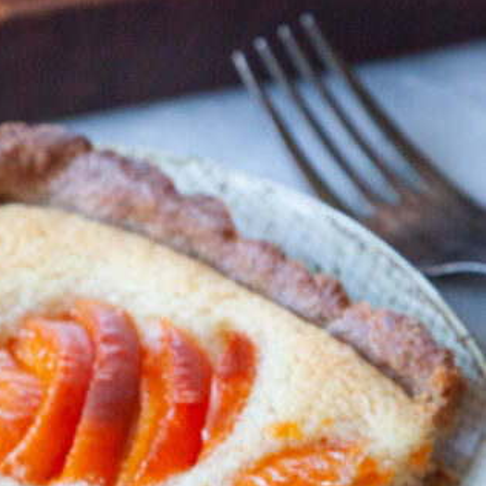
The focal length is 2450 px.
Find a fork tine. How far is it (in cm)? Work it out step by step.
Position in the image: (377, 113)
Endpoints: (302, 16), (462, 197)
Size in pixels = √((462 − 302)² + (197 − 16)²) = 242 px
True size ≈ 4.1 cm
Depth = focal length × true size / size in pixels = 2450 × 4.1 / 242 = 41.5 cm
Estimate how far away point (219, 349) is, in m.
0.360
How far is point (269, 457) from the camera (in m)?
0.342
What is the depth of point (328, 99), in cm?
41.5
